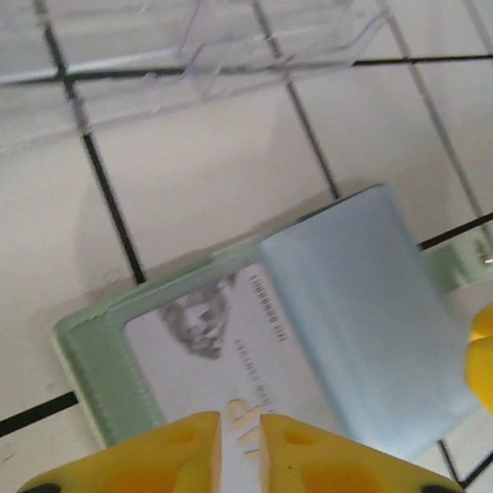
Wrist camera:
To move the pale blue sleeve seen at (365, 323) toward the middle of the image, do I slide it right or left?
left
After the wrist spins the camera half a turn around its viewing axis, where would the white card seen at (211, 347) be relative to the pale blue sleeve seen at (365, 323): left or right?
right
